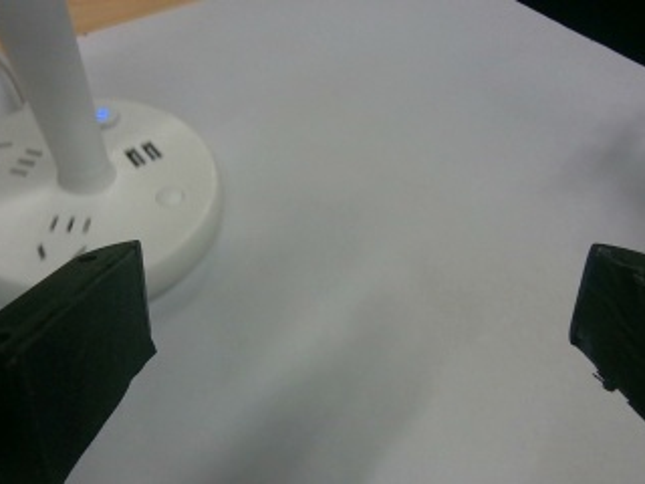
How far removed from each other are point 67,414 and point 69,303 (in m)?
0.016

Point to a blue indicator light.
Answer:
(103, 113)

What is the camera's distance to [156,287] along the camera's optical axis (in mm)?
188

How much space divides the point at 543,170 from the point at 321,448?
0.805ft

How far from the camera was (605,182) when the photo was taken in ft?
1.029

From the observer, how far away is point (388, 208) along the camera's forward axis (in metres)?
0.260

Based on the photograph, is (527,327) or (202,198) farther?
(527,327)

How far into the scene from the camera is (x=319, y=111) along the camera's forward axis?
302 millimetres

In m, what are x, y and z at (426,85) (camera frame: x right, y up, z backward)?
(0.082, 0.123, -0.345)

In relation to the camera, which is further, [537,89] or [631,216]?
[537,89]

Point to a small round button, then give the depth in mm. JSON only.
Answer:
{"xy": [170, 198], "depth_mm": 198}

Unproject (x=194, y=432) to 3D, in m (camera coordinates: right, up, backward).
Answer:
(-0.050, -0.075, -0.171)

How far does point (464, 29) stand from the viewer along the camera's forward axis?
413 mm

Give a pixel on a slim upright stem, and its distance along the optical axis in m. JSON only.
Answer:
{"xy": [51, 91], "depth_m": 0.150}

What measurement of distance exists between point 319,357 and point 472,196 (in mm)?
151

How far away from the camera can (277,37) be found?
347mm

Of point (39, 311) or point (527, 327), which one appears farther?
point (527, 327)

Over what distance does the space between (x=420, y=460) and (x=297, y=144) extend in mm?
190

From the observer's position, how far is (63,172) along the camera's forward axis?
182 millimetres

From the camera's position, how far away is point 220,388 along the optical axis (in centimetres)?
18.3
